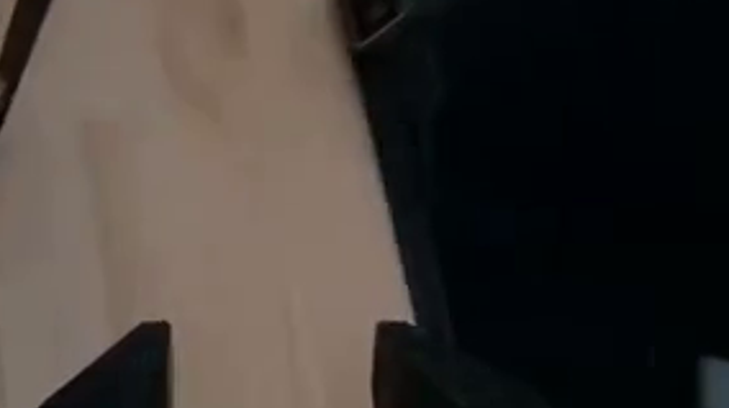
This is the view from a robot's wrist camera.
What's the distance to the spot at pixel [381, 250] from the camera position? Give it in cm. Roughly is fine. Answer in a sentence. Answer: The camera is separated from the spot at pixel [381, 250] by 43 centimeters.
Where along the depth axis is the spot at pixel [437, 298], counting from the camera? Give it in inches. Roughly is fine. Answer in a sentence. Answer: In this image, the depth of the spot at pixel [437, 298] is roughly 17 inches.
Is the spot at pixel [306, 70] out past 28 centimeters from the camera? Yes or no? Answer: yes
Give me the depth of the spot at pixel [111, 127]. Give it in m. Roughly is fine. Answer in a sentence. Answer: The camera is separated from the spot at pixel [111, 127] by 0.37 meters.
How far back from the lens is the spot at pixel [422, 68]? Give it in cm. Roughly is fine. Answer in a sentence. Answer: The distance between the lens and the spot at pixel [422, 68] is 43 centimeters.
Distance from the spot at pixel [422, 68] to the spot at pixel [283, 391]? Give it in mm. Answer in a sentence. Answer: The vector from the spot at pixel [283, 391] to the spot at pixel [422, 68] has a length of 173 millimeters.
